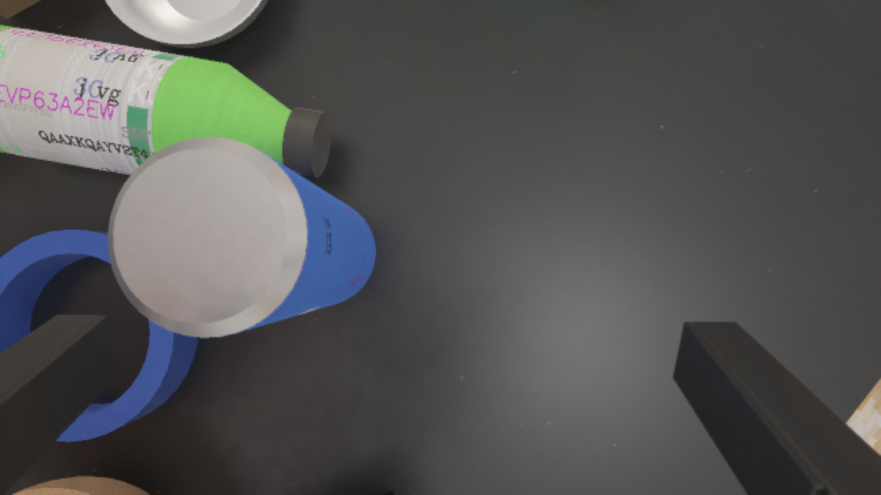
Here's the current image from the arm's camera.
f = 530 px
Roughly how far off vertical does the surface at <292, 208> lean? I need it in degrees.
approx. 45°
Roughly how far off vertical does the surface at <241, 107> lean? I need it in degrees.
approx. 58°
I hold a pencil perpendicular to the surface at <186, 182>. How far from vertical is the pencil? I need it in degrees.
approx. 0°
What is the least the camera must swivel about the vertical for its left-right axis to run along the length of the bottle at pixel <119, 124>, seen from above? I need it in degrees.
approx. 10°
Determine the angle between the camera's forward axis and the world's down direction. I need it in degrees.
approx. 3°
